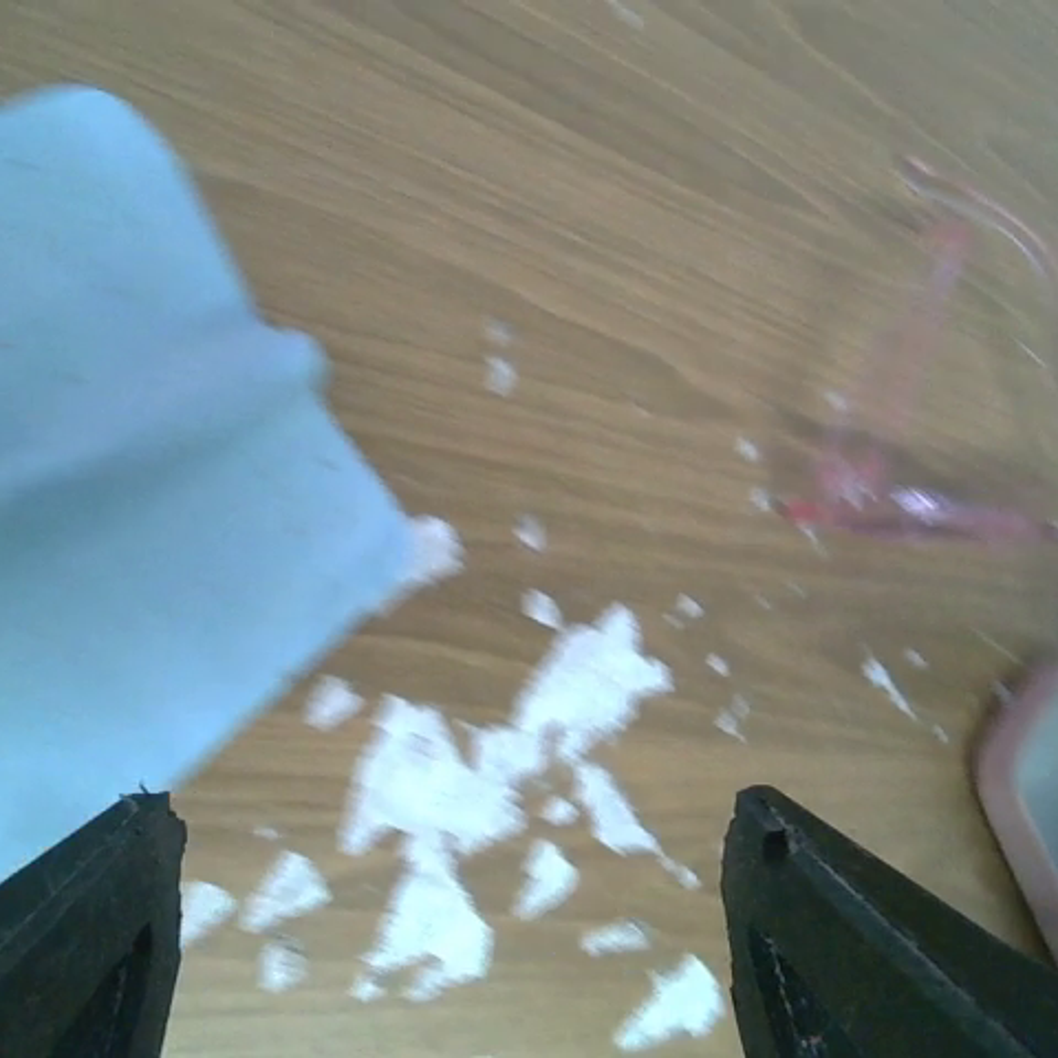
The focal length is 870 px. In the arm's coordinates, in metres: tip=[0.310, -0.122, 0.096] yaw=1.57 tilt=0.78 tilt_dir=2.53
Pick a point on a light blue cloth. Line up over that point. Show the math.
Light blue cloth: at (93, 519)
Spot straight below the gripper: (235, 781)
Error right in the picture ≈ -0.029 m
Error up in the picture ≈ 0.050 m
Picture right, in the arm's axes = (cos(yaw), sin(yaw)) = (cos(1.57), sin(1.57)) = (0.001, 1.000)
Picture up, in the arm's axes = (-sin(yaw), cos(yaw)) = (-1.000, 0.001)
Move = error right · picture right + error up · picture up = -0.029 · (0.001, 1.000) + 0.050 · (-1.000, 0.001) = (-0.050, -0.029) m
Goal = tip + move = (0.310, -0.122) + (-0.050, -0.029) = (0.260, -0.151) m
Length of the move = √((-0.050)² + (-0.029)²) = 0.058 m
Lined up before the move (within 0.02 m)? 0.058 ≥ 0.02, so no
